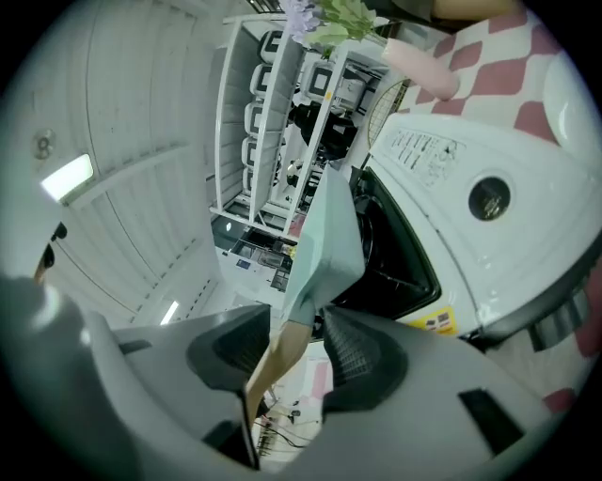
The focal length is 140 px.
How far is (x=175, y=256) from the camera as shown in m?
2.150

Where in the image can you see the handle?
[283,362]

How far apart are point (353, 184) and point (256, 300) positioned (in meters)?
4.752

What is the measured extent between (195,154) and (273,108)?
1.649 m

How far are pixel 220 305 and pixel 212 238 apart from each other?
2152mm

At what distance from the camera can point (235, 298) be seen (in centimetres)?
407.4

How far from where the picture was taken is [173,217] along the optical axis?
184.8 centimetres

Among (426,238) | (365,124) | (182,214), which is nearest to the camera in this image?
(426,238)

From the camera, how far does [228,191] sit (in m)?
1.616

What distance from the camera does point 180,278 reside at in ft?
7.826

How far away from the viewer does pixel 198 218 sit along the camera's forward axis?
2.491m

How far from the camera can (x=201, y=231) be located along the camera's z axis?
2738mm

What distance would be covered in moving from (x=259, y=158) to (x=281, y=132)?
58.0 centimetres

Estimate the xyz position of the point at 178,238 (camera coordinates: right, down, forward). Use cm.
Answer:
(-220.4, -3.9, 210.4)

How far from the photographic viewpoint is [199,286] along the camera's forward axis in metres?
3.333

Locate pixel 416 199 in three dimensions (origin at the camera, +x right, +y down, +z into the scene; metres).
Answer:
(0.088, -0.031, 0.090)

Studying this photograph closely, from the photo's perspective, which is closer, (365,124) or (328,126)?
(365,124)

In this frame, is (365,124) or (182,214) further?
(182,214)
